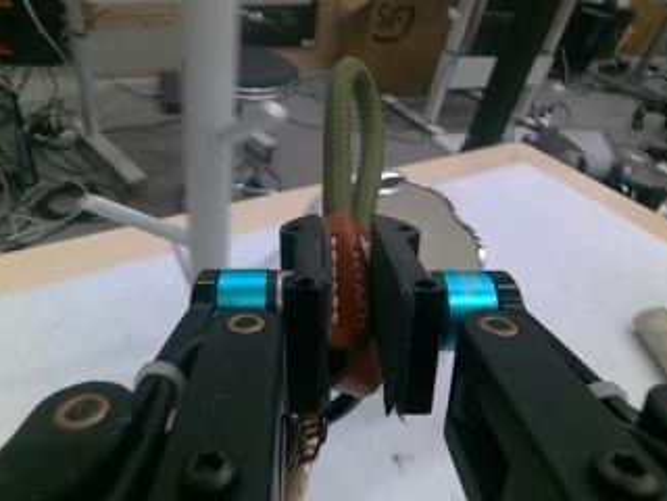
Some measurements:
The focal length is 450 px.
Checking: how far is the point at 649,191 from the white post at 209,136?

Straight line: 213.2 cm.

Is the distance from the camera to the white post at 209,136 greater than the distance to the point at 613,274? Reply YES or NO.

NO

Straight-line distance, the point at 613,274 to the point at 207,163?

Best guess: 47.8 cm.

does the point at 7,401 sit further than 20 cm away from the lens
Reply YES or NO.

YES

What's the spatial distance between the point at 132,347 and the point at 542,180?

Around 58.7 cm, point to point.

Of the point at 132,347 and the point at 649,191, is the latter farther from the camera? Reply YES or NO.

YES

What is the depth value of the point at 542,180?

Maybe 66.2 cm.

depth from camera for the point at 207,163

Approximately 18.7 cm.

